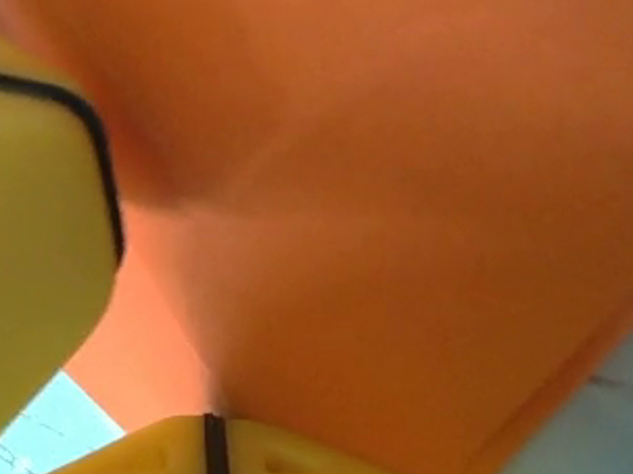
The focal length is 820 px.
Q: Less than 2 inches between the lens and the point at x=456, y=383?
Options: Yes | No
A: No
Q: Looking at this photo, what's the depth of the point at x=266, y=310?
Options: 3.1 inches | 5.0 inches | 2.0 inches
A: 3.1 inches
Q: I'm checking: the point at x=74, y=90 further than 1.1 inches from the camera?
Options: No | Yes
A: Yes
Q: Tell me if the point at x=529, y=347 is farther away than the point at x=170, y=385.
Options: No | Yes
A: No
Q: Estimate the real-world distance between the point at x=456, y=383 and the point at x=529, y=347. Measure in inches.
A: 0.3 inches
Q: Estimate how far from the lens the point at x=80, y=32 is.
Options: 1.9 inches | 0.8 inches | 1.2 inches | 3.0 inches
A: 3.0 inches
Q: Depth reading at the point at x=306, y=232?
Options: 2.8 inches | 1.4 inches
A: 2.8 inches
